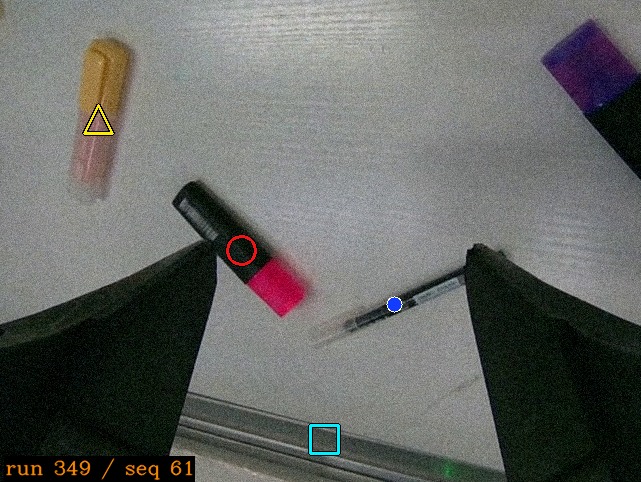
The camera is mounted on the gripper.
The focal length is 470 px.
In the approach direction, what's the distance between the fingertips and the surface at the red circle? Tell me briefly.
Roughly 8.2 cm.
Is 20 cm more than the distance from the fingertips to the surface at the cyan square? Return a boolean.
false
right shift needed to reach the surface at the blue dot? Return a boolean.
true
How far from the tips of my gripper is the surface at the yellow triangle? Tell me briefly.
Roughly 22.8 cm.
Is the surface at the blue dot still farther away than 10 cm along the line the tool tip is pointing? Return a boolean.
false
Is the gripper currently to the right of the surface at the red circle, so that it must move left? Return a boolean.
true
